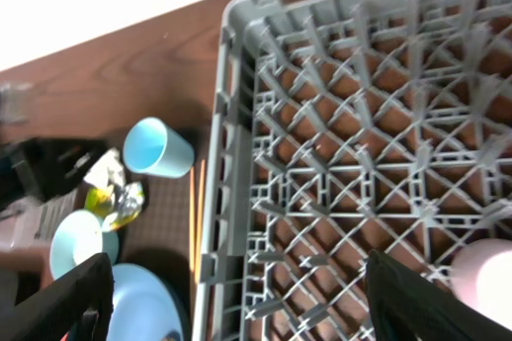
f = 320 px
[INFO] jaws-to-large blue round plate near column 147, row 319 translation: 136 mm to the left; 323 mm down; 248 mm forward
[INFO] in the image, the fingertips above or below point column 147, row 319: above
